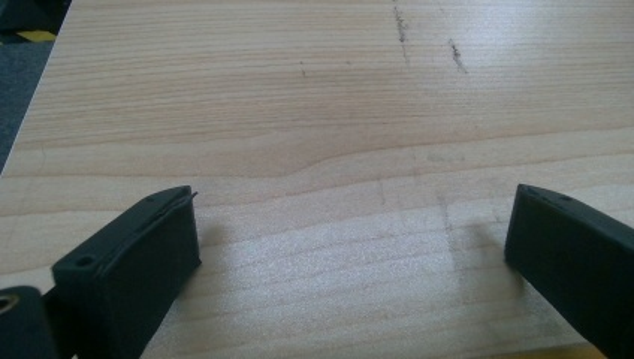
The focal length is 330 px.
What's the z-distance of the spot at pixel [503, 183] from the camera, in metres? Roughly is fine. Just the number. 0.11
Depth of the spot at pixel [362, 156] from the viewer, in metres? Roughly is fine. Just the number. 0.12
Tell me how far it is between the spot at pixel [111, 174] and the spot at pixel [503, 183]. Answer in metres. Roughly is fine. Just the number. 0.14
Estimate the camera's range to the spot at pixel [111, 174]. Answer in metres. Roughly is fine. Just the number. 0.11
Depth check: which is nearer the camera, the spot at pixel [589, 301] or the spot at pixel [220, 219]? spot at pixel [589, 301]
